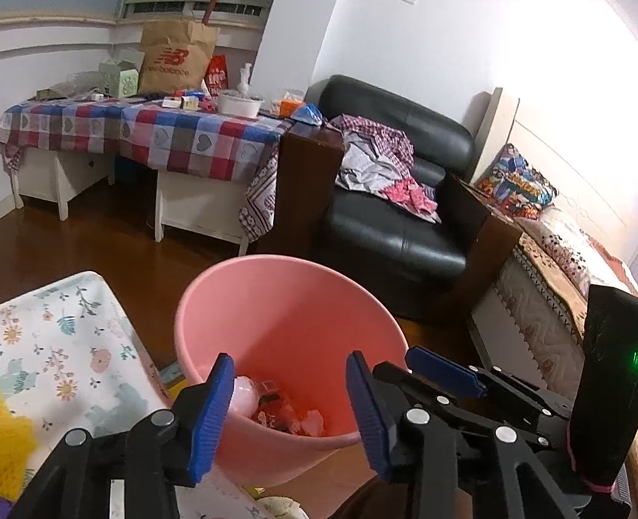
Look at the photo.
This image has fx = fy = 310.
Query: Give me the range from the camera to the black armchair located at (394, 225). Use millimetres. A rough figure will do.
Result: 996 millimeters
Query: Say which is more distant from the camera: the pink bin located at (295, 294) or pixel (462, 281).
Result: Pixel (462, 281)
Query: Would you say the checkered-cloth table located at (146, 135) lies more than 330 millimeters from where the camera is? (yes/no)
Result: Yes
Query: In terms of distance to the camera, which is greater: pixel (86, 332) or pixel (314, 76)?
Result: Pixel (314, 76)
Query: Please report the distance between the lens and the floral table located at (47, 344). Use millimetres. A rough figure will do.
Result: 185 millimeters
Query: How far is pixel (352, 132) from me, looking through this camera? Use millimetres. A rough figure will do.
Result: 1160 millimeters
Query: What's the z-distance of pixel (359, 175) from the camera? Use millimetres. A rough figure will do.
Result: 1102 millimeters
